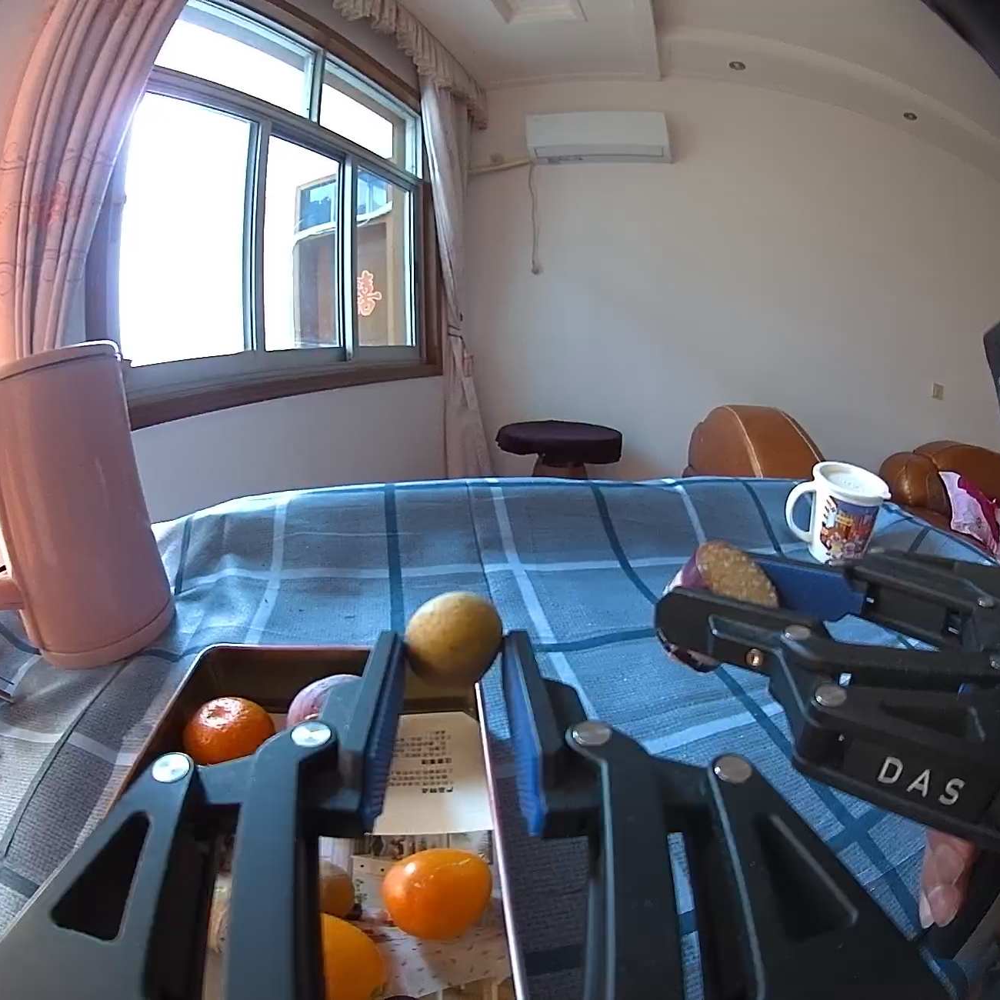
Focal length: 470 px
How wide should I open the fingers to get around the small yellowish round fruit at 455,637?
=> 2.5 cm wide.
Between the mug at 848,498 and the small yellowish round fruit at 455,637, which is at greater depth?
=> The mug, it's more distant.
